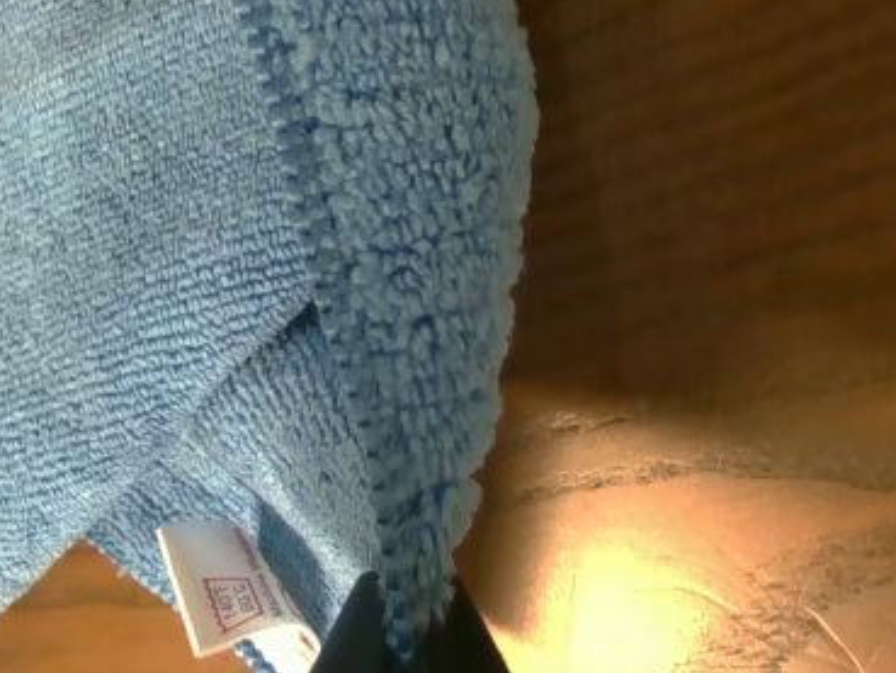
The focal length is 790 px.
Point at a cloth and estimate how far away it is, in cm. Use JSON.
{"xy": [78, 159], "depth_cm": 12.7}
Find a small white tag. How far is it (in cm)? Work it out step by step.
Location: (236, 606)
Endpoints: (188, 635), (275, 577)
Span in the image = √((275 − 188)² + (635 − 577)²) = 105 px
Actual span ≈ 1.6 cm
Distance from the camera = focal length × actual span / span in the image = 790 × 1.6 / 105 = 12.0 cm
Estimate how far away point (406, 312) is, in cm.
9.3
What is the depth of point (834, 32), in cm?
9.4
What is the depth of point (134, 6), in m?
0.119
